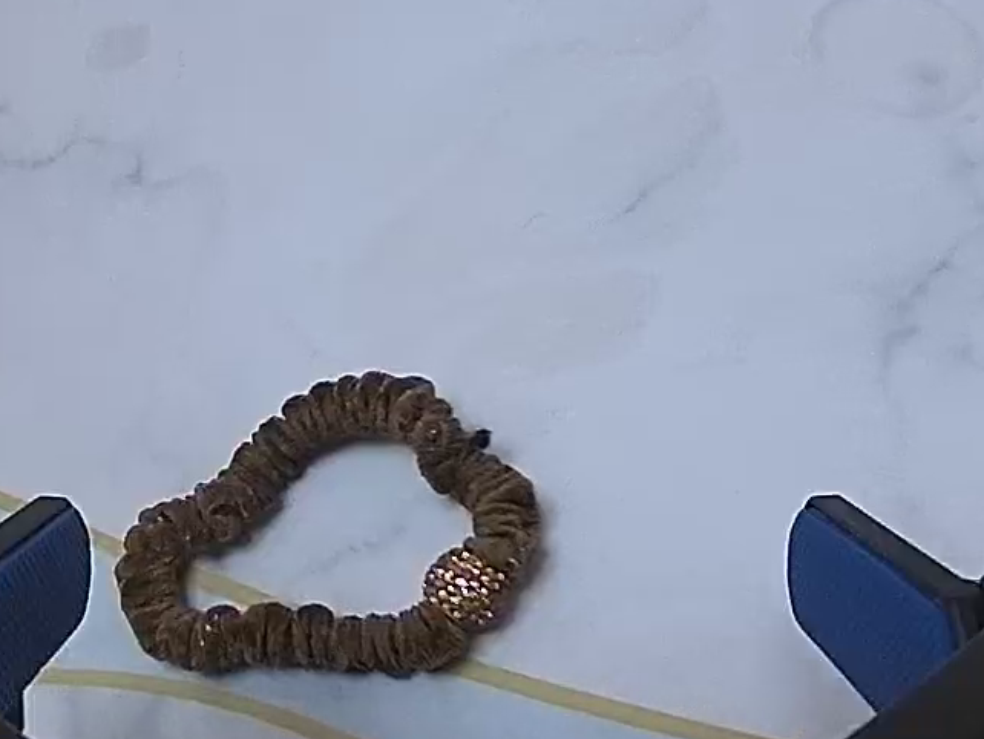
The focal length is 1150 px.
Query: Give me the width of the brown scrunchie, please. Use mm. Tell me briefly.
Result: The width of the brown scrunchie is 70 mm.
